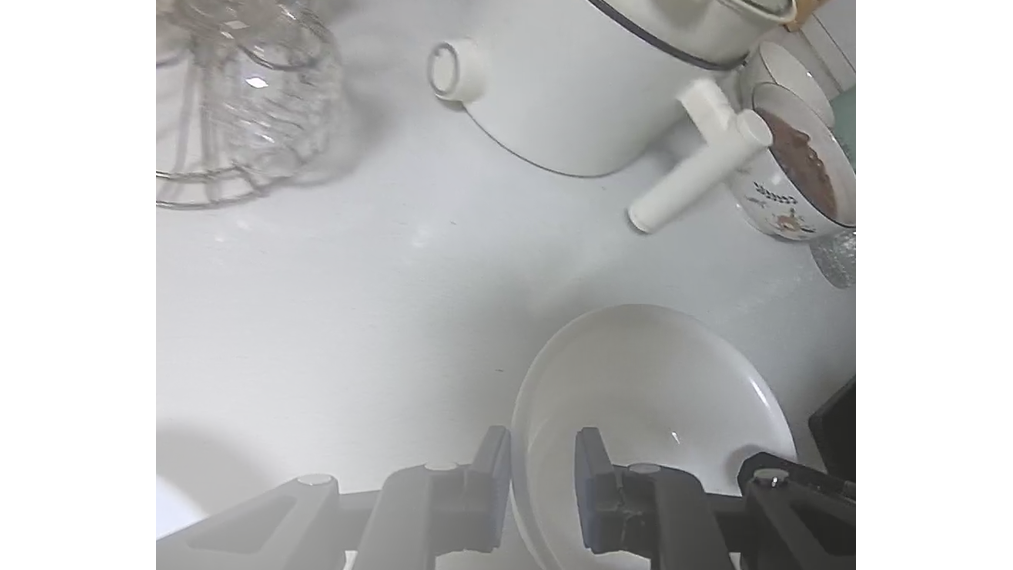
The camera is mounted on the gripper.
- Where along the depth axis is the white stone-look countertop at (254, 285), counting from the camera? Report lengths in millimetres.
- About 268 millimetres
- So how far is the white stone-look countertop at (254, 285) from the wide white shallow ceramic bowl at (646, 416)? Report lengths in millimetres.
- About 193 millimetres
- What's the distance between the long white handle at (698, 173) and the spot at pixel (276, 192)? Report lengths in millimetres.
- About 240 millimetres
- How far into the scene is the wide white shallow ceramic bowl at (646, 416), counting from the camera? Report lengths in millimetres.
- About 203 millimetres
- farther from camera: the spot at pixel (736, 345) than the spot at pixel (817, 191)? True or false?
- False
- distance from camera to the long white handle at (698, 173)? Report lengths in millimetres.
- About 326 millimetres
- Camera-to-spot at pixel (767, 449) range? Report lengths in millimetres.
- About 191 millimetres
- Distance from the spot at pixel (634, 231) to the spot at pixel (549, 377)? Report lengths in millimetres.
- About 244 millimetres
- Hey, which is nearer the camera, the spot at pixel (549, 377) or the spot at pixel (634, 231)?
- The spot at pixel (549, 377)
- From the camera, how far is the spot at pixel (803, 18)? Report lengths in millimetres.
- About 776 millimetres
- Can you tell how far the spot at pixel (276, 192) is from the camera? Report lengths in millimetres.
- About 294 millimetres
